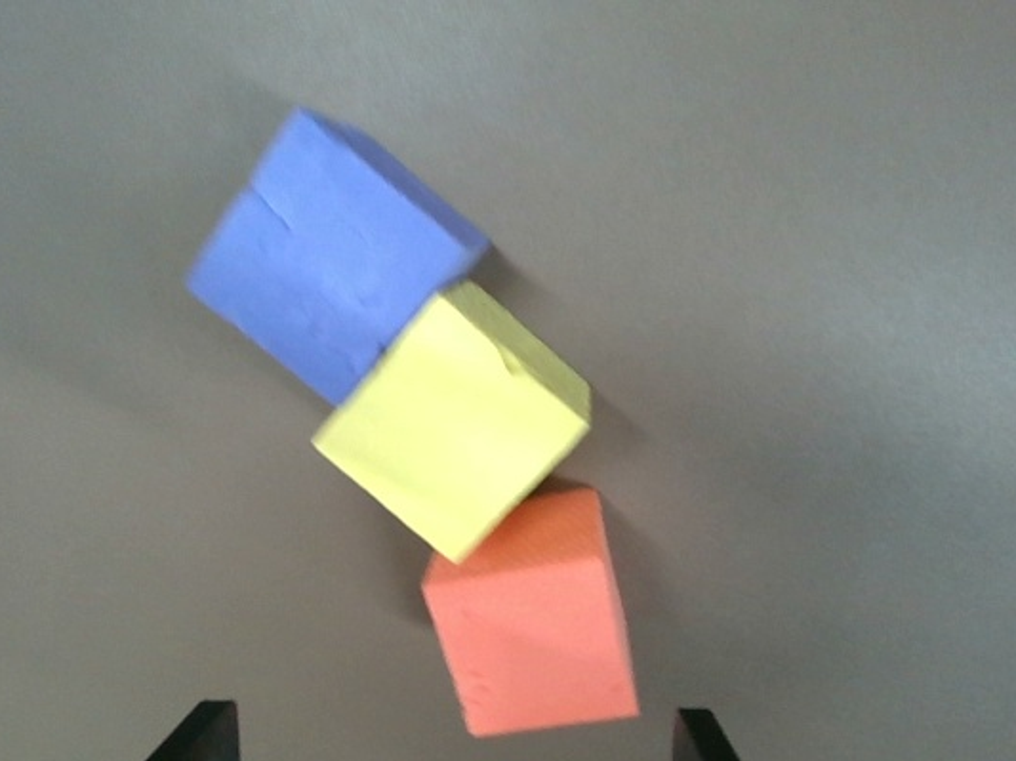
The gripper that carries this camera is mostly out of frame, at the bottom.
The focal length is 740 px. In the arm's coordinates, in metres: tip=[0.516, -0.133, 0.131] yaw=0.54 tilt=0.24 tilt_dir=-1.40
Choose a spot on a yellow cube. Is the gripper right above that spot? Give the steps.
Yellow cube: pixel (454, 418)
Where the gripper would land: (492, 582)
Error right in the image ≈ -0.010 m
Error up in the image ≈ 0.055 m
Image right, in the arm's axes = (cos(yaw), sin(yaw)) = (cos(0.54), sin(0.54)) = (0.858, 0.514)
Image up, in the arm's axes = (-sin(yaw), cos(yaw)) = (-0.514, 0.858)
Move = error right * image right + error up * image up = -0.010 * (0.858, 0.514) + 0.055 * (-0.514, 0.858) = (-0.037, 0.042) m
Goal = tip + move = (0.516, -0.133) + (-0.037, 0.042) = (0.479, -0.091) m
Distance to move = sqrt((-0.037)^2 + 0.042^2) = 0.056 m
Lined up (within 0.02 m)? 0.056 >= 0.02, so no
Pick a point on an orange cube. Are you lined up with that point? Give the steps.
Orange cube: pixel (530, 617)
Where the gripper would land: (492, 582)
Error right in the image ≈ 0.013 m
Error up in the image ≈ -0.012 m
Image right, in the arm's axes = (cos(yaw), sin(yaw)) = (cos(0.54), sin(0.54)) = (0.858, 0.514)
Image up, in the arm's axes = (-sin(yaw), cos(yaw)) = (-0.514, 0.858)
Move = error right * image right + error up * image up = 0.013 * (0.858, 0.514) + (-0.012) * (-0.514, 0.858) = (0.017, -0.004) m
Goal = tip + move = (0.516, -0.133) + (0.017, -0.004) = (0.533, -0.137) m
Distance to move = sqrt(0.017^2 + (-0.004)^2) = 0.017 m
Lined up (within 0.02 m)? 0.017 < 0.02, so yes
